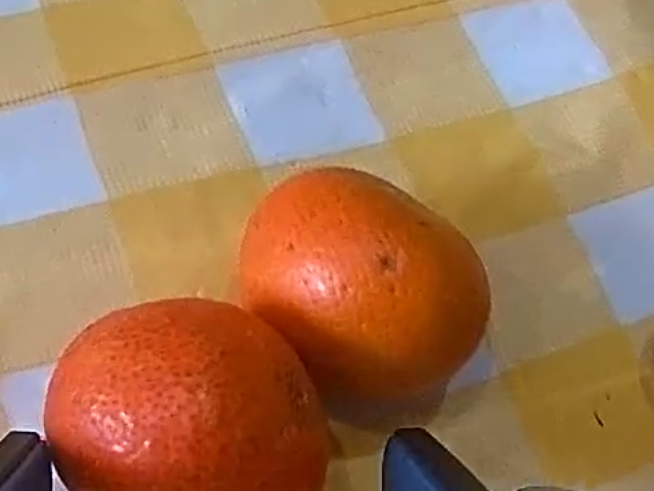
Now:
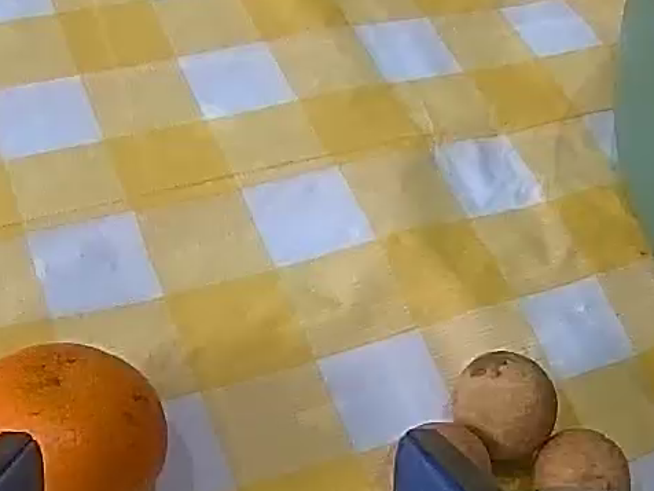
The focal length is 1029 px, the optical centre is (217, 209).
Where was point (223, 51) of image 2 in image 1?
out of view
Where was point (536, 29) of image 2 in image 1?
out of view
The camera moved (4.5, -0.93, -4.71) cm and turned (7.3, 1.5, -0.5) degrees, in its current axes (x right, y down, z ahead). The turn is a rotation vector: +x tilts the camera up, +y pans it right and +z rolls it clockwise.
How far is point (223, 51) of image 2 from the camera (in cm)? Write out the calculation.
In image 1: out of view, so can't triangulate
Depth ≈ 32.7 cm
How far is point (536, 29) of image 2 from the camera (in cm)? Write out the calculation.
In image 1: out of view, so can't triangulate
Depth ≈ 35.4 cm
